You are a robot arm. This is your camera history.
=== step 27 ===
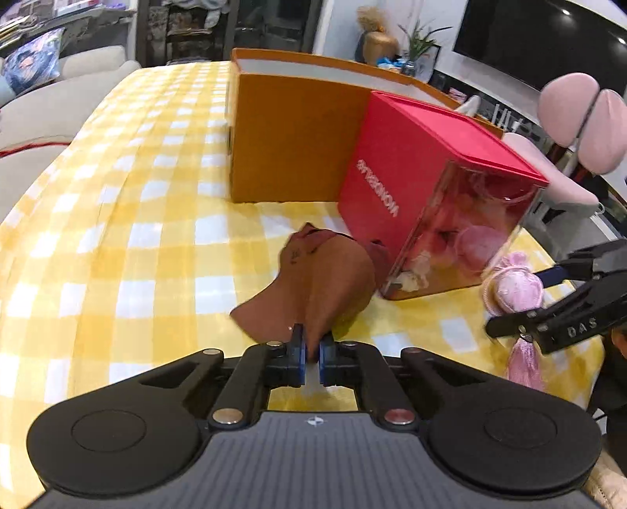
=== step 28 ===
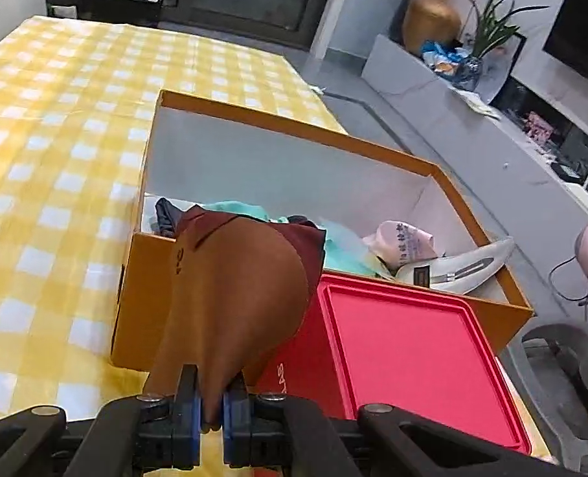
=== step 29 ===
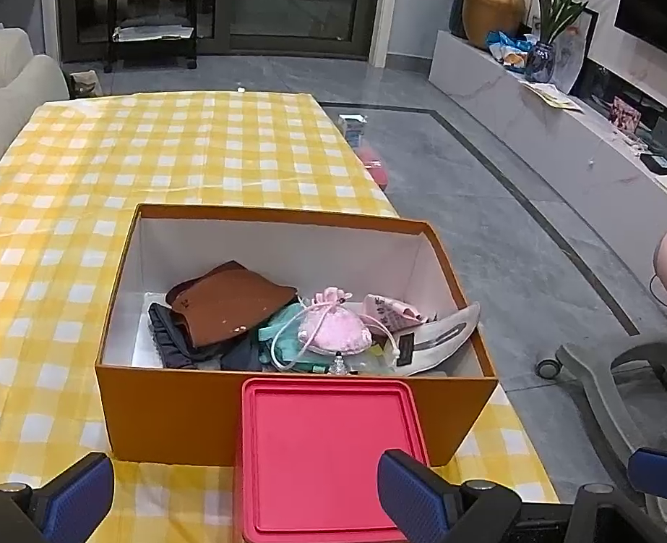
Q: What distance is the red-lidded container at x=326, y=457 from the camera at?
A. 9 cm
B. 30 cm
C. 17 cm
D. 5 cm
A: B. 30 cm
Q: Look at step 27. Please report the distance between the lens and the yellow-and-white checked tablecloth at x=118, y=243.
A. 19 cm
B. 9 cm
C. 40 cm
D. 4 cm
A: A. 19 cm
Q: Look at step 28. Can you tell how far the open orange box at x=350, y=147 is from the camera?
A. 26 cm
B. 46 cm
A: B. 46 cm
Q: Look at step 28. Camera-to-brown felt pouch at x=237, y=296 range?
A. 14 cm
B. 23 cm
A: A. 14 cm
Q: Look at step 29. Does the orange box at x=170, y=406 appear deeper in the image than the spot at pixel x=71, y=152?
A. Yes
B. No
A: B. No
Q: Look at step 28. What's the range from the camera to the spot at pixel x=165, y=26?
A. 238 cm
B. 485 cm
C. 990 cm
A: A. 238 cm
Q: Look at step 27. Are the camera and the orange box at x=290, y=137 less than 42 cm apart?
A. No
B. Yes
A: B. Yes
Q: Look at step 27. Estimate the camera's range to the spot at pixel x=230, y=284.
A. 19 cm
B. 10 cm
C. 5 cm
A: A. 19 cm
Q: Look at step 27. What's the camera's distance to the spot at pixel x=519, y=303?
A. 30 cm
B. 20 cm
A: B. 20 cm
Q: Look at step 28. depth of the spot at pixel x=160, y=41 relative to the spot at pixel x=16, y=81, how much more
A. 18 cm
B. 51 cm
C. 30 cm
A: C. 30 cm
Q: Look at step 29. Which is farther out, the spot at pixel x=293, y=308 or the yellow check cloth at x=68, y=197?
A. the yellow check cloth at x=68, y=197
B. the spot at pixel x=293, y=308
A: A. the yellow check cloth at x=68, y=197
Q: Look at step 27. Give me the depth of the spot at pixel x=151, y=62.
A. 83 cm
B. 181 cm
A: B. 181 cm
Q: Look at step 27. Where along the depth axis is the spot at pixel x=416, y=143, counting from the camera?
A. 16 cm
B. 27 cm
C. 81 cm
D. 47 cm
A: A. 16 cm
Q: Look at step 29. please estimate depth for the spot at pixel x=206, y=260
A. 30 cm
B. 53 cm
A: B. 53 cm
